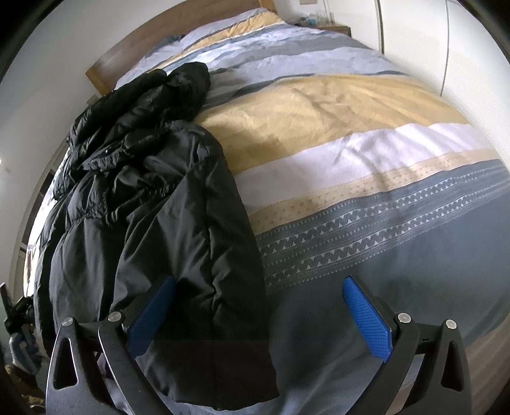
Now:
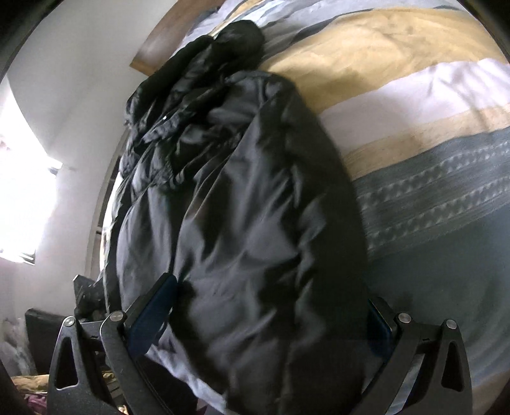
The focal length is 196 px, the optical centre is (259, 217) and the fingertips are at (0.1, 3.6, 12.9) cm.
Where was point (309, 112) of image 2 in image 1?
[229, 177]
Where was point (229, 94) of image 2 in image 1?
[166, 143]
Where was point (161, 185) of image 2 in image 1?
[96, 220]
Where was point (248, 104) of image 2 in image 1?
[180, 160]
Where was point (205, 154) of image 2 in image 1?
[138, 198]
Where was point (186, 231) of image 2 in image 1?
[123, 268]
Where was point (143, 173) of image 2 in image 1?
[80, 203]
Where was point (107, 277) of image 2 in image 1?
[39, 300]
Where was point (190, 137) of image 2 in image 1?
[126, 179]
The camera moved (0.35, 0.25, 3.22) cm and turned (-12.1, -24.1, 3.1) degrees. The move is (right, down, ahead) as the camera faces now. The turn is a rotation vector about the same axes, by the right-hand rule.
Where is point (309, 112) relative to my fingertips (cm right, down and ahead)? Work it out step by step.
In image 1: (229, 177)
Lens distortion: too large to triangulate
Depth ≈ 10.9 cm
Right of the camera ≈ 3.2 cm
Down from the camera ≈ -6.7 cm
Offset = (right, down, depth) - fingertips = (3.2, -6.7, 10.9) - (0.1, 3.6, 12.9) = (3.1, -10.3, -2.0) cm
Between the fingers? no
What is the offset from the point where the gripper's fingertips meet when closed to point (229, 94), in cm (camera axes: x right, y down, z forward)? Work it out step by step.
In image 1: (166, 143)
Lens distortion: too large to triangulate
Depth ≈ 17.7 cm
Right of the camera ≈ -3.2 cm
Down from the camera ≈ -13.2 cm
Offset = (right, down, depth) - fingertips = (-3.2, -13.2, 17.7) - (0.1, 3.6, 12.9) = (-3.3, -16.8, 4.8) cm
Between the fingers? no
